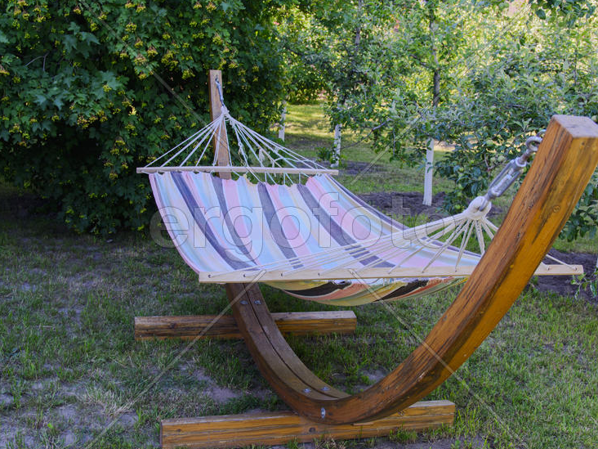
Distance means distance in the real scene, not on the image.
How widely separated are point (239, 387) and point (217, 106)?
5.65 ft

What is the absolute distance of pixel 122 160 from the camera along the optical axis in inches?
144

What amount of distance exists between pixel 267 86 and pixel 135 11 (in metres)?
1.32

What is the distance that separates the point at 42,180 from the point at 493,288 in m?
4.05

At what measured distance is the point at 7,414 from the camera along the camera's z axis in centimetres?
201

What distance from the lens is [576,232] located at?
2.79m

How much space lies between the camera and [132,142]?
145 inches

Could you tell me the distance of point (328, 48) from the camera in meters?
4.81

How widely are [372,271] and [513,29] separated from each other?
3158mm

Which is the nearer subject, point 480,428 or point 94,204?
point 480,428

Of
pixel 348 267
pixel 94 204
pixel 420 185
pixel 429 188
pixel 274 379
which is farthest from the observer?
pixel 420 185

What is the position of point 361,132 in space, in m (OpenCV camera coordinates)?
(0.48, -0.71, 4.22)

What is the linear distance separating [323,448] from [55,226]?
3.23 metres

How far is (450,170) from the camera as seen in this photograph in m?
3.26

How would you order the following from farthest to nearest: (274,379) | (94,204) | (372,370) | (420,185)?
(420,185), (94,204), (372,370), (274,379)

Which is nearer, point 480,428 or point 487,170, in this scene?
point 480,428

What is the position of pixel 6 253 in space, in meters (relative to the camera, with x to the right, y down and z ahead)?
(-1.93, 0.19, 3.63)

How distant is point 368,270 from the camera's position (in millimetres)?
1606

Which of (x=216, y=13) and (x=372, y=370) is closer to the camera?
(x=372, y=370)

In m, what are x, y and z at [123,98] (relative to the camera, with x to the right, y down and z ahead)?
(-1.11, -0.80, 3.50)

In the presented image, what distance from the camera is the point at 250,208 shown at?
2835mm

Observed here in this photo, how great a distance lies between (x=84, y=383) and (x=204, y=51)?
224 cm

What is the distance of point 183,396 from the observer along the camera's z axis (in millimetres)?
2213
